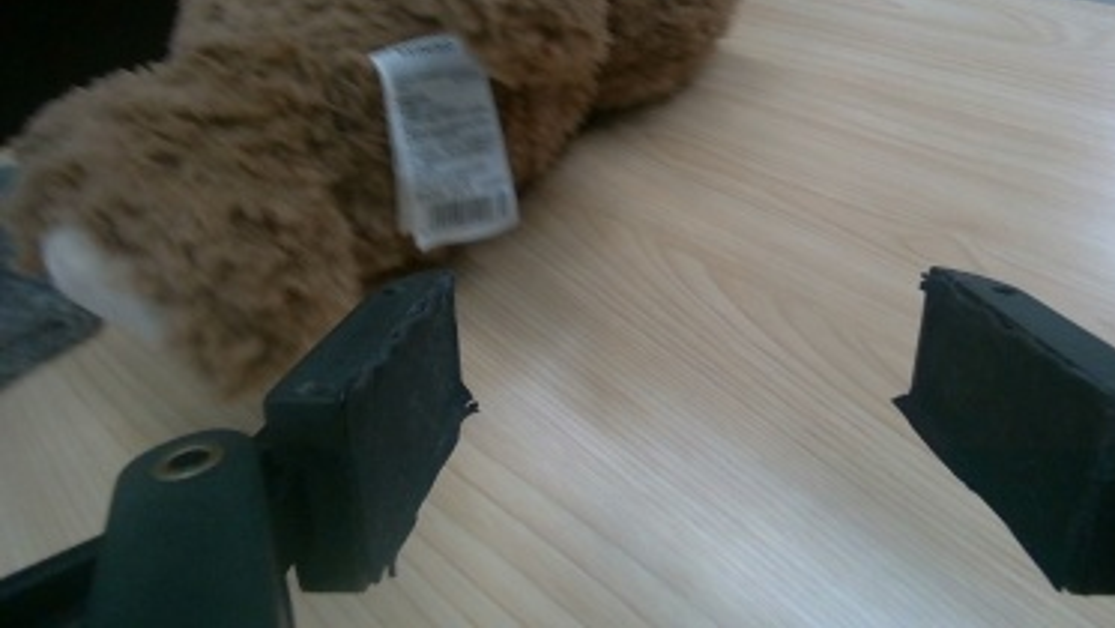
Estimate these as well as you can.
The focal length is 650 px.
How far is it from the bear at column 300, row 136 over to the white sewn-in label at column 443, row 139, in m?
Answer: ~0.042 m.
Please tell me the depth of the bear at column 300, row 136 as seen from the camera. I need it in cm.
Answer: ~19.6 cm.
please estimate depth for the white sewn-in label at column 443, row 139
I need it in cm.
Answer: ~20.8 cm.
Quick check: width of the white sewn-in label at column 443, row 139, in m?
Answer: ~0.036 m.
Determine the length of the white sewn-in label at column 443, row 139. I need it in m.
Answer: ~0.066 m.
